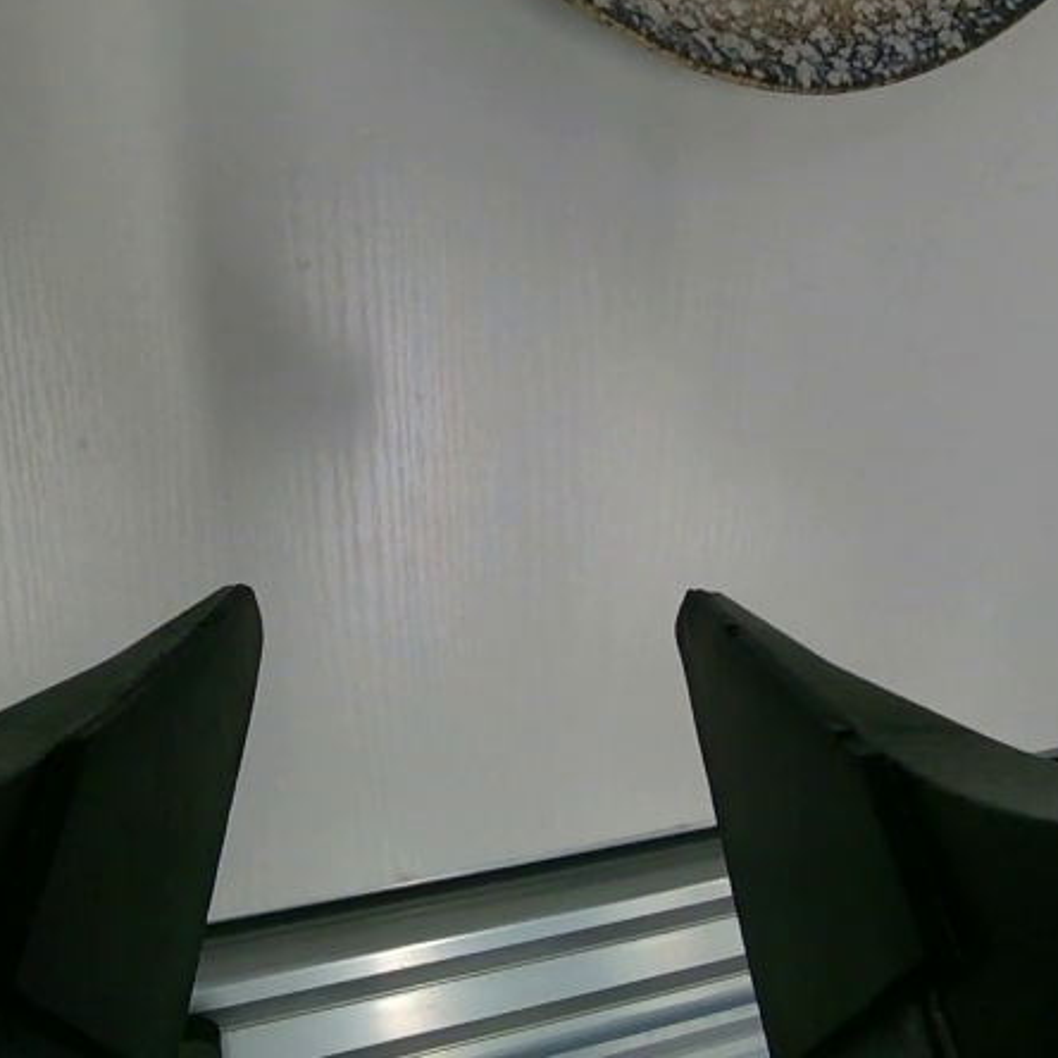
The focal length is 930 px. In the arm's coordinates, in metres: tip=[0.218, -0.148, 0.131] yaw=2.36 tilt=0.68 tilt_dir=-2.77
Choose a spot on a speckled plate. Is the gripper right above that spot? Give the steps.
Speckled plate: pixel (799, 3)
Going straight down, the gripper lands at: (345, 460)
Error right in the image ≈ 0.128 m
Error up in the image ≈ 0.125 m
Image right, in the arm's axes = (cos(yaw), sin(yaw)) = (cos(2.36), sin(2.36)) = (-0.710, 0.704)
Image up, in the arm's axes = (-sin(yaw), cos(yaw)) = (-0.704, -0.710)
Move = error right × image right + error up × image up = 0.128 × (-0.710, 0.704) + 0.125 × (-0.704, -0.710) = (-0.179, 0.001) m
New position = tip + move = (0.218, -0.148) + (-0.179, 0.001) = (0.039, -0.147) m
Distance to move = √((-0.179)² + 0.001²) = 0.179 m
Lined up (within 0.02 m)? 0.179 ≥ 0.02, so no
